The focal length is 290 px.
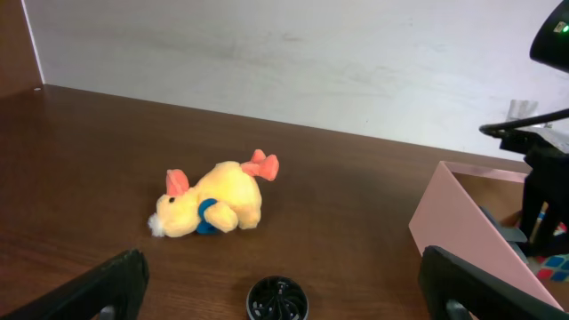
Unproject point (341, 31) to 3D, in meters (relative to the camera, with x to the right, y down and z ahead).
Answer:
(0.101, -0.234, 0.521)

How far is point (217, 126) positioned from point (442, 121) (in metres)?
0.456

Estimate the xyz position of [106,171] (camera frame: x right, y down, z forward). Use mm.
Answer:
(-245, 14, 390)

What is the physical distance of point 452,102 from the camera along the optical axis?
1.876 feet

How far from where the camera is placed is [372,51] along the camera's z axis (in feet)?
1.755

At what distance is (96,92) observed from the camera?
2.024 feet

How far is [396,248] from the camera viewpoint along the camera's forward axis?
1.131ft

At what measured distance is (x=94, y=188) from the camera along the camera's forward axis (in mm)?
357

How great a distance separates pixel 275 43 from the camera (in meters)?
0.540

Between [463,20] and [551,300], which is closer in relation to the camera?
[551,300]

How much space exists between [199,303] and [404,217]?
0.284 metres

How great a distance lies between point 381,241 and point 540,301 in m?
0.307

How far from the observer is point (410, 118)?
59.4cm

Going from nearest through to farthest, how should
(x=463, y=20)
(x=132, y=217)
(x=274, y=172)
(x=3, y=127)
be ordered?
(x=132, y=217) → (x=274, y=172) → (x=3, y=127) → (x=463, y=20)

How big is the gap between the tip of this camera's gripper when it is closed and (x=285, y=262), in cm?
22.1

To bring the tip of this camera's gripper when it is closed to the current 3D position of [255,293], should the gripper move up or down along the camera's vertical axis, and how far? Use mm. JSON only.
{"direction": "down", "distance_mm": 79}

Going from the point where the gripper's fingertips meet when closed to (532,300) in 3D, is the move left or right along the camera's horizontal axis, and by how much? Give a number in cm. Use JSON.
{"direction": "right", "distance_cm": 5.3}

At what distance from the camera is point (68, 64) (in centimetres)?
59.6

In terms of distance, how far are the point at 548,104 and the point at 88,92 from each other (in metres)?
0.936

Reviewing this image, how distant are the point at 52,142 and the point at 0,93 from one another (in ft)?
0.815

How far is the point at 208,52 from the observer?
557 mm

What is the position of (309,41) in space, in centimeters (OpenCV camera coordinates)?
(4.4, -22.1, 53.4)

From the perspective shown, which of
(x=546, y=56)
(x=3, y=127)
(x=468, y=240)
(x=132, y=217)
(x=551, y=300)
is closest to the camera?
(x=551, y=300)

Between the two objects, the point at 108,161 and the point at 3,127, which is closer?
the point at 108,161

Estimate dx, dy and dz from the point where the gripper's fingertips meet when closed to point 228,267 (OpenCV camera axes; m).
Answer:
(-0.057, 0.073, 0.193)

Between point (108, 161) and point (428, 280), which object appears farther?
point (108, 161)

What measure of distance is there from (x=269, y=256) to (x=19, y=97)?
588 mm
